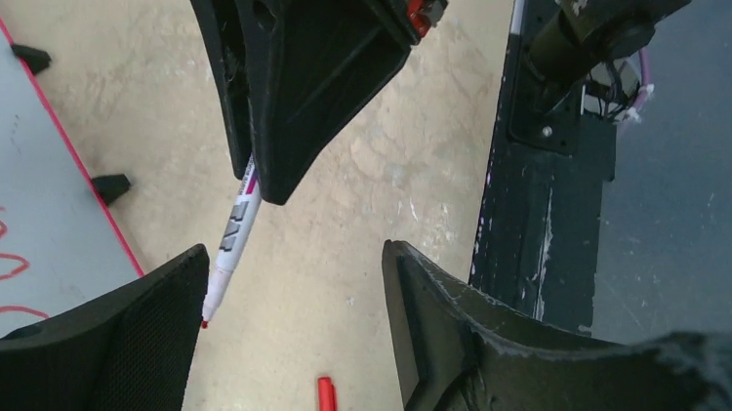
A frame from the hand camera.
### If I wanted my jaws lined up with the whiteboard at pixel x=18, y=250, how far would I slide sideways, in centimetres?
Left by 17.5 centimetres.

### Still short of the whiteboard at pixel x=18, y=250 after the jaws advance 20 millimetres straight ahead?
Yes.

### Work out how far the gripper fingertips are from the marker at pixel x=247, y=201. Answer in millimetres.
About 33 millimetres.

